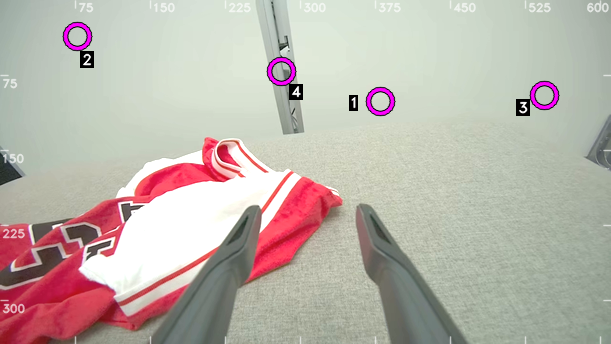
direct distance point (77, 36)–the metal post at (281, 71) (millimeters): 515
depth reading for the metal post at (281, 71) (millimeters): 613
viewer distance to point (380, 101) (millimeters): 644
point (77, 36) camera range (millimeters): 554
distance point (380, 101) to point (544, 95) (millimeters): 437
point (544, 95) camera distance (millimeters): 601
